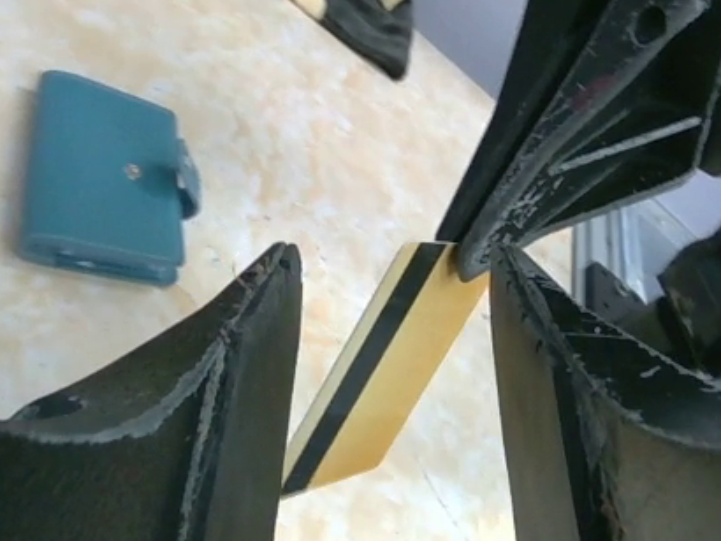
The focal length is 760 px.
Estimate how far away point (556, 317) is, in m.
0.103
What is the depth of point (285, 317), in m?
0.120
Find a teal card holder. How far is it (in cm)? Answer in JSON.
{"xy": [113, 192], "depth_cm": 36.5}
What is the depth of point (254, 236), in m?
0.439
